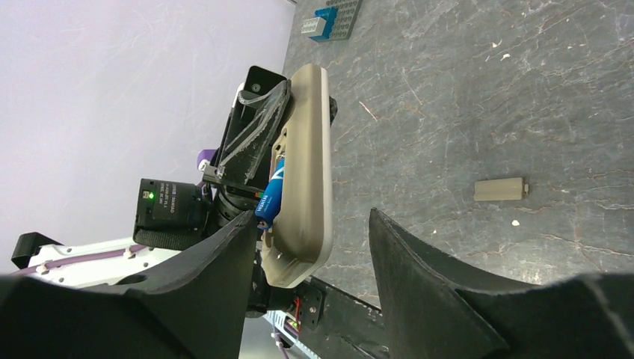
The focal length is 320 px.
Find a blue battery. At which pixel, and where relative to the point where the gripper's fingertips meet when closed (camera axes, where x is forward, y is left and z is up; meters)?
(271, 197), offset (0.012, 0.020, 0.008)

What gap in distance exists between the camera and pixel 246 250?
0.407 ft

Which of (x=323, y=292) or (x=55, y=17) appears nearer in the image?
(x=323, y=292)

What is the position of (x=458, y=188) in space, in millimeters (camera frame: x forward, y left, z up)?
(406, -181, -11)

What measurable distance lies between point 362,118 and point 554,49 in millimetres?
294

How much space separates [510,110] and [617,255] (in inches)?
7.04

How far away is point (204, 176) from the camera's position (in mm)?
229

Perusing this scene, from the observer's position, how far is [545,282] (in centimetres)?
31.4

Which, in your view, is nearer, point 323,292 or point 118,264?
point 118,264

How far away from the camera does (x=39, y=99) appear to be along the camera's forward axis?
64.1cm

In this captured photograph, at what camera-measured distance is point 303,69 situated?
201 mm

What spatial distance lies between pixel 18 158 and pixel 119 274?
0.485 meters

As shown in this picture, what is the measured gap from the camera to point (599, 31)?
320 millimetres

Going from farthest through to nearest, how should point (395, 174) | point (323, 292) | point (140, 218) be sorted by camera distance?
point (323, 292) > point (395, 174) > point (140, 218)

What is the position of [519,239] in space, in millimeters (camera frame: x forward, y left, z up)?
(339, -216, -63)

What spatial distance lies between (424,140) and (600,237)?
0.229m

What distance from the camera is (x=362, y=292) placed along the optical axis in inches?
19.65

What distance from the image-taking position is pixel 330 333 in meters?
0.529
